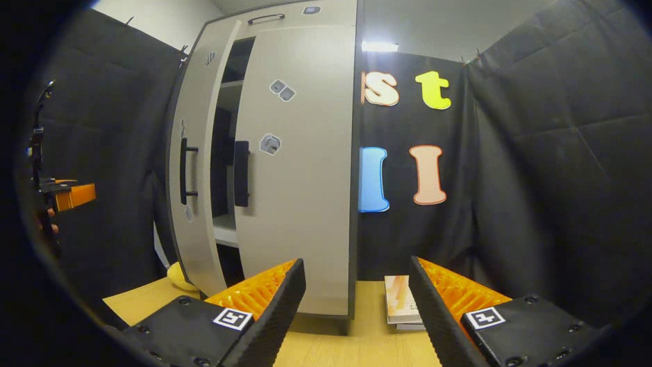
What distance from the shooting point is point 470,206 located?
95.6 cm

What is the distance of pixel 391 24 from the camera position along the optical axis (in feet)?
3.470

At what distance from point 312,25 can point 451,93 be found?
95.4cm

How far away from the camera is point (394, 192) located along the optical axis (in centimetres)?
97.4

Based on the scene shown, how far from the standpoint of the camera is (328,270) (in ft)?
1.518

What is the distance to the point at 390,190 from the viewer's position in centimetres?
97.4

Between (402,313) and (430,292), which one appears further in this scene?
(402,313)

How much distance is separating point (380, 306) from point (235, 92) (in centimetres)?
96.7

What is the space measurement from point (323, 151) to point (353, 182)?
9.1cm

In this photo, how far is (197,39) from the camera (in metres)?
0.492

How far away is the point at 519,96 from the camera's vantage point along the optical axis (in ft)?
1.957

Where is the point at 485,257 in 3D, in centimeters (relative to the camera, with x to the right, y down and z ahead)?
(74.7, 43.0, 80.4)

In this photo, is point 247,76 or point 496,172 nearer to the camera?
point 247,76

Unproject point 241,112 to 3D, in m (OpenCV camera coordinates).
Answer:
(-0.194, -0.172, 0.444)

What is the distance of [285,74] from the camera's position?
429mm

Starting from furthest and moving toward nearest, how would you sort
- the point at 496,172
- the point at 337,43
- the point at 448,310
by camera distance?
the point at 496,172, the point at 337,43, the point at 448,310

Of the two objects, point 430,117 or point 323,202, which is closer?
point 323,202

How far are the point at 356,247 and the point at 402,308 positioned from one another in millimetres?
335

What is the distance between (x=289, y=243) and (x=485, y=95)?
118.5cm

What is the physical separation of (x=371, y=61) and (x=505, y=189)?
1027 mm

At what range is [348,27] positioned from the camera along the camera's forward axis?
0.409m

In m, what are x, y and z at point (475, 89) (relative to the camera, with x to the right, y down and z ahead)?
(0.831, -0.595, 0.920)

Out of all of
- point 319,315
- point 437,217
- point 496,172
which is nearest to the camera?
point 319,315
